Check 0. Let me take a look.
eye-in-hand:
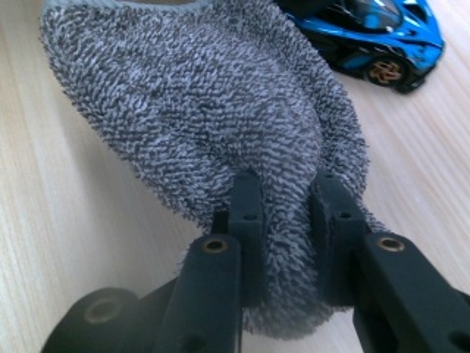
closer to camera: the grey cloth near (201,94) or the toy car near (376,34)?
the grey cloth
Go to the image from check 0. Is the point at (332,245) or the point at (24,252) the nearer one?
the point at (332,245)
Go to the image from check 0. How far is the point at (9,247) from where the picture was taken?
around 0.150 metres
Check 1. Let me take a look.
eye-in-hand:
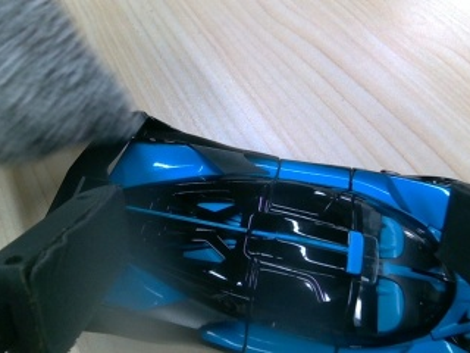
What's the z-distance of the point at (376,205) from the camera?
around 0.099 metres
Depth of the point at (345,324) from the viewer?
around 0.082 metres
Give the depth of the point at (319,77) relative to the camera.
around 0.155 metres
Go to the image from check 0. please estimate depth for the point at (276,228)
around 0.084 metres
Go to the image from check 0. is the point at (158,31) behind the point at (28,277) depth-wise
no
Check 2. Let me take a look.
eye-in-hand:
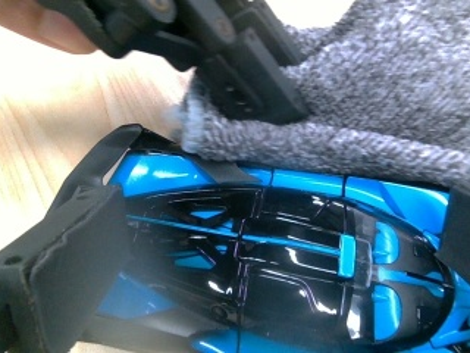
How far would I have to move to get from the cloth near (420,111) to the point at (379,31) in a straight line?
around 0.032 metres
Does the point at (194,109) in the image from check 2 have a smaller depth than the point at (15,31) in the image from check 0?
yes
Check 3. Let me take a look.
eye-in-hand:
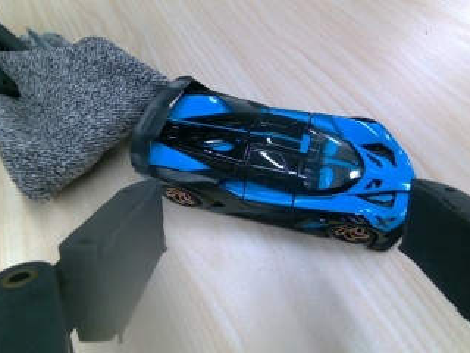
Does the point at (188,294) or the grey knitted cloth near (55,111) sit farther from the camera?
the grey knitted cloth near (55,111)
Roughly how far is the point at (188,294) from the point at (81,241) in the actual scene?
around 0.103 metres
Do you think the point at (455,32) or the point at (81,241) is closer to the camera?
the point at (81,241)
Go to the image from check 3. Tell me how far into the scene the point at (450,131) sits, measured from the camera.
around 0.194 metres
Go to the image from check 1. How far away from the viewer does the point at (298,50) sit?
around 0.164 metres
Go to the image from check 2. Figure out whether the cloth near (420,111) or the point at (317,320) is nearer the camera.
the point at (317,320)
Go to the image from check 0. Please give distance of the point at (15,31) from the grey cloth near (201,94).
around 0.169 metres
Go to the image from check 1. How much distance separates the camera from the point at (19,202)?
around 0.138 metres
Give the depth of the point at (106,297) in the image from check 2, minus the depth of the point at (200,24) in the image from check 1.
-0.088 metres
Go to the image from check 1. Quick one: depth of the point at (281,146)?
around 0.139 metres
